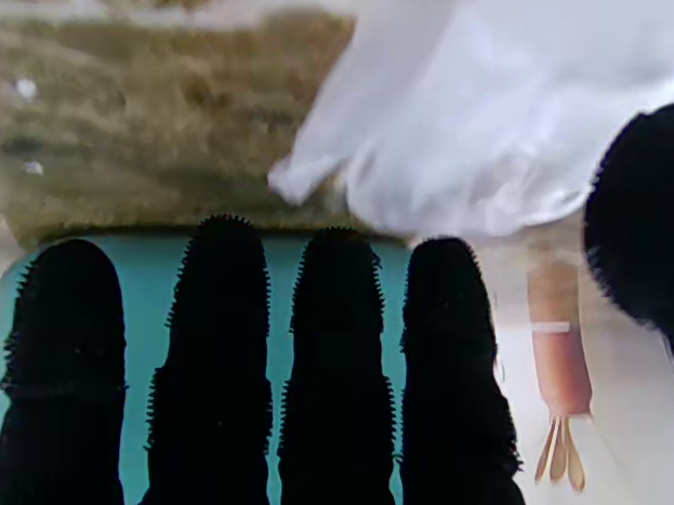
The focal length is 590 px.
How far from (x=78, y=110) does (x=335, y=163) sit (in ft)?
0.183

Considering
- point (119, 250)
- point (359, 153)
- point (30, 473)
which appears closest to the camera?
point (30, 473)

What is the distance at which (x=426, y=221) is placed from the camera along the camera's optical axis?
7.21 inches

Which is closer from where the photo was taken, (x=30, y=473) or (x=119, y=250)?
(x=30, y=473)

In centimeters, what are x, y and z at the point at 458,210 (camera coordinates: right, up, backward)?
(3.5, 1.2, -17.1)

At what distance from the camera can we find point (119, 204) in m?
0.157

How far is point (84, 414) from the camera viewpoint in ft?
0.317

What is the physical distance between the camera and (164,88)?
102 millimetres

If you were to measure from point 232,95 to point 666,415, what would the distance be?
0.770 meters

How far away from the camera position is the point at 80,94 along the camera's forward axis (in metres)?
0.102

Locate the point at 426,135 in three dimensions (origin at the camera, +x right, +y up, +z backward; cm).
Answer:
(1.9, 2.4, -12.7)

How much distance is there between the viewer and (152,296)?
165mm

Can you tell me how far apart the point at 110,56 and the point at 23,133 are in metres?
0.035

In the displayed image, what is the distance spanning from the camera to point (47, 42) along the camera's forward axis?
0.088m

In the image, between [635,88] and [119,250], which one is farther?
[119,250]

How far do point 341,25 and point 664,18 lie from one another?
4.9 cm

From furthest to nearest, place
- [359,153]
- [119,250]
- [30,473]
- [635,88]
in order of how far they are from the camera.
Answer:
[119,250], [359,153], [635,88], [30,473]

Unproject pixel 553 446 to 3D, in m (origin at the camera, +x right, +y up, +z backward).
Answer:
(0.242, -0.217, -0.646)

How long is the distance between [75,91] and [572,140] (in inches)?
3.90

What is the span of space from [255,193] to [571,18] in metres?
0.088

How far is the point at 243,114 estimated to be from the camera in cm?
11.3

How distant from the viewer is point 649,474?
67.5cm
